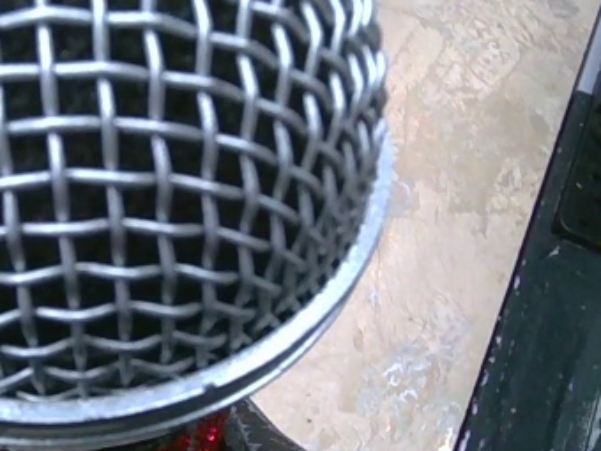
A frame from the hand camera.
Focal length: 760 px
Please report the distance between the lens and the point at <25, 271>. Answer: Around 5.3 cm.
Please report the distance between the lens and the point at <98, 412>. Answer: Around 6.1 cm.
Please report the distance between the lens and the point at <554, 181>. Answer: Around 54.1 cm.
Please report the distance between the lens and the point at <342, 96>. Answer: Around 6.4 cm.
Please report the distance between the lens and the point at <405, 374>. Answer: Around 44.6 cm.
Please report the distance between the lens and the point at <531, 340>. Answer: Around 47.1 cm.
